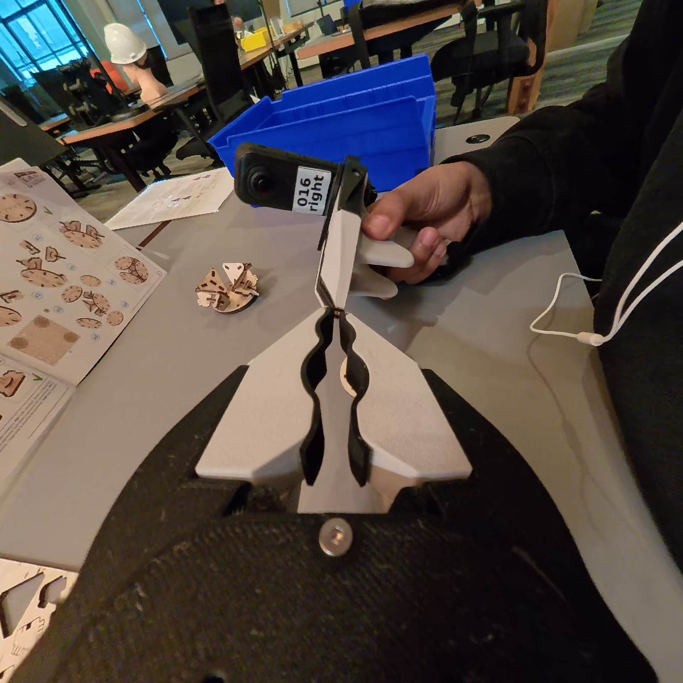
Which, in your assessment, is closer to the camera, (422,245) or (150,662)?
(150,662)

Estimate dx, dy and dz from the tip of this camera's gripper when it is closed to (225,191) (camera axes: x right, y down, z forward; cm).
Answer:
(-22.2, -27.2, 39.5)

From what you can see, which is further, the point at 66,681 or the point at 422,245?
the point at 422,245

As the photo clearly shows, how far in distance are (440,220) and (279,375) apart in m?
0.209

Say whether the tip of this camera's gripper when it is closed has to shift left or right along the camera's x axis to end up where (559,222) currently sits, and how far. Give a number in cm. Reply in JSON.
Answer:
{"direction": "right", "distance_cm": 20.2}

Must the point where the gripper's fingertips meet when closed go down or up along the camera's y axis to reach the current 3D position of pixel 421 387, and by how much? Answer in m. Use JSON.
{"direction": "down", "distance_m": 0.029}

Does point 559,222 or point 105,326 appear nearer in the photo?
point 559,222

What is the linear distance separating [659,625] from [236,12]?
628.8 centimetres

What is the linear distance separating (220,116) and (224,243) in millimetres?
1930

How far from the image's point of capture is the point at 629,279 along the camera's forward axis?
164 mm

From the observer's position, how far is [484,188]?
241 mm

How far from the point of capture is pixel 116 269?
1.147ft

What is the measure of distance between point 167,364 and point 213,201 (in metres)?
0.384

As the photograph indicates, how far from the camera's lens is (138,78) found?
6.737 ft

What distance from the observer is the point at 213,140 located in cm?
39.7

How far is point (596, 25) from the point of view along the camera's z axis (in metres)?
3.055

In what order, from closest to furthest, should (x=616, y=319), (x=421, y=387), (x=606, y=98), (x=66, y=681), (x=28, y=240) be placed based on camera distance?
(x=66, y=681)
(x=421, y=387)
(x=616, y=319)
(x=606, y=98)
(x=28, y=240)

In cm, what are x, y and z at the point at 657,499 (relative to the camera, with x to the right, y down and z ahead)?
(15.1, 7.6, 13.7)

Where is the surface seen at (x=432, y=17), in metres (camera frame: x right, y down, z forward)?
(0.351, -1.247, 1.102)

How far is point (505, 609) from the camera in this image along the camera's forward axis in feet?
0.139

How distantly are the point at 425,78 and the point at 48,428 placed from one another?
65.3cm

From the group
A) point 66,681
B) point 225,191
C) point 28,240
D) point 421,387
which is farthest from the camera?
point 225,191

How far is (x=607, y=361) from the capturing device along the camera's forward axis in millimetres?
179

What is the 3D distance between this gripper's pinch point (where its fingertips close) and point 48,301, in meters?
0.327

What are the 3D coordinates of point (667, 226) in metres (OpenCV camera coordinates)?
(0.168, -0.059, 0.148)

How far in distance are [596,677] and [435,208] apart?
9.39 inches

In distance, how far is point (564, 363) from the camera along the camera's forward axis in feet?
0.640
